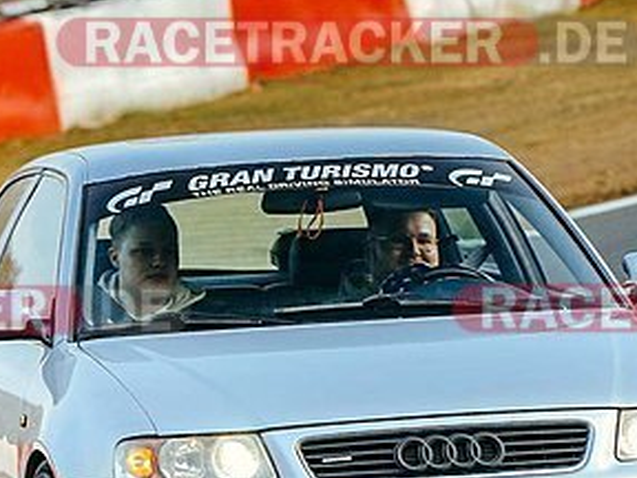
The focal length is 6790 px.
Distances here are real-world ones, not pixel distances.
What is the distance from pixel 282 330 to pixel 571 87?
110 feet

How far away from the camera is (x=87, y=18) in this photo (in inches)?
1999

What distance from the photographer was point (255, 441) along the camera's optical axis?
1681 cm

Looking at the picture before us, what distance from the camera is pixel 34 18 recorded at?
5017cm

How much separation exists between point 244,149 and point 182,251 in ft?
1.53

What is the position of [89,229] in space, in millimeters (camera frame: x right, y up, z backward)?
(-649, 28, -19271)

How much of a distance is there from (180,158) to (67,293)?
2.66 ft

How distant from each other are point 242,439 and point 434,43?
126 feet

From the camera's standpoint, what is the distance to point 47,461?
697 inches

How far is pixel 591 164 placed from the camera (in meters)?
44.5

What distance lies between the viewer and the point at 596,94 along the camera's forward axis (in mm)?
50866

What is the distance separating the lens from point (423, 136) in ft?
66.7

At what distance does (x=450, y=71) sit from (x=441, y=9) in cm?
108

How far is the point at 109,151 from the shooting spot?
20.1m

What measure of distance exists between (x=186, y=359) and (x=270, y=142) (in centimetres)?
226

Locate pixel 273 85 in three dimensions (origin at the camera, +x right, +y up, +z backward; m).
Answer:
(-0.35, 1.20, -53.13)

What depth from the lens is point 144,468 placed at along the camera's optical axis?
55.5ft

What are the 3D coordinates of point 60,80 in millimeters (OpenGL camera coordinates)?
(-1917, 1176, -50567)
